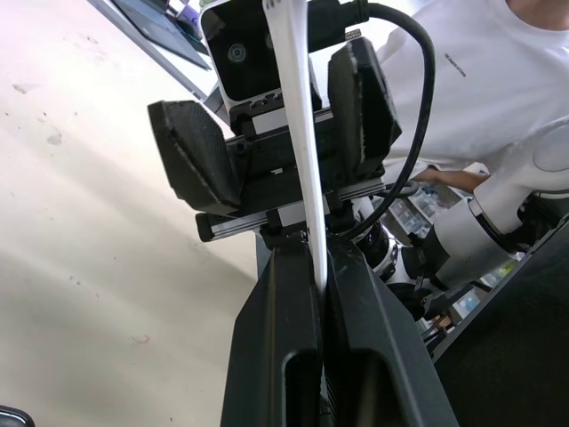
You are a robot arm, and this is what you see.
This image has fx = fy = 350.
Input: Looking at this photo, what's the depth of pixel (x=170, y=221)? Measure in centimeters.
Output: Pixel (x=170, y=221) is at a depth of 27.7 cm.
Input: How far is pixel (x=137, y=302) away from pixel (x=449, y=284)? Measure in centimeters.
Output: The actual distance between pixel (x=137, y=302) and pixel (x=449, y=284) is close to 27.0 cm.
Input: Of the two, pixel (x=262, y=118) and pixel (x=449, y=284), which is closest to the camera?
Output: Of pixel (x=262, y=118) and pixel (x=449, y=284), the lower depth value goes to pixel (x=262, y=118).
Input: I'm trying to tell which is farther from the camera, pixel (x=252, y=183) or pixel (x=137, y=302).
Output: Measured from the camera, the farther of pixel (x=252, y=183) and pixel (x=137, y=302) is pixel (x=137, y=302).
